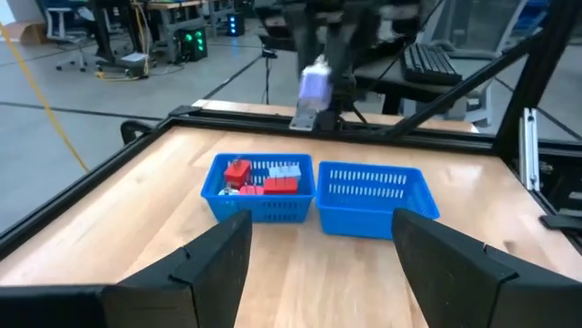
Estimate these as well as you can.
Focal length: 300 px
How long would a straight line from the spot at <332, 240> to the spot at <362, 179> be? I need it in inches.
Approx. 4.6 inches
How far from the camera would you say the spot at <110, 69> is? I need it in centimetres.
Approx. 402.6 centimetres
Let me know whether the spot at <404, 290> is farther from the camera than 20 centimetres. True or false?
True
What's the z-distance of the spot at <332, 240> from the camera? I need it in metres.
Approx. 0.396 metres
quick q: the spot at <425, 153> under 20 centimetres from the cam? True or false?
False
